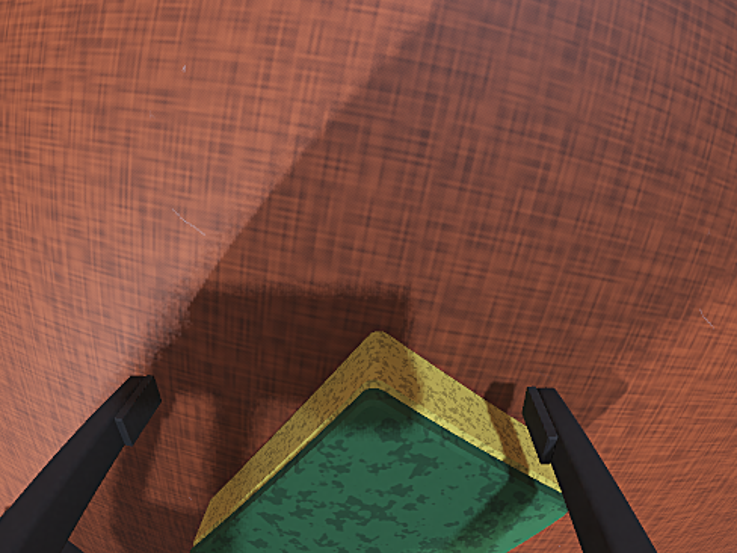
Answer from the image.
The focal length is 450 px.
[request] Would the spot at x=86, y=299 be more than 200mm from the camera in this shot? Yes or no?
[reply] No.
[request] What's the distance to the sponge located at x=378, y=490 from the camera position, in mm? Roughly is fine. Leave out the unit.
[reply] 100
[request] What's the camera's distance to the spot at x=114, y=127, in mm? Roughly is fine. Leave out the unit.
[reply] 100
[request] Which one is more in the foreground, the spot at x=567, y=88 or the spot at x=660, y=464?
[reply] spot at x=567, y=88
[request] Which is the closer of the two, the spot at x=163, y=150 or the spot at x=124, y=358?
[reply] spot at x=163, y=150
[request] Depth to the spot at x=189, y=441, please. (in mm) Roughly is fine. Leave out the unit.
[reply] 141
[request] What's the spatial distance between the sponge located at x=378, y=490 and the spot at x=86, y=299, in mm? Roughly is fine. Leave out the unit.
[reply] 103
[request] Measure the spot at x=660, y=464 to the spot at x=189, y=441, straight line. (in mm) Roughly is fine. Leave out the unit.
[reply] 175
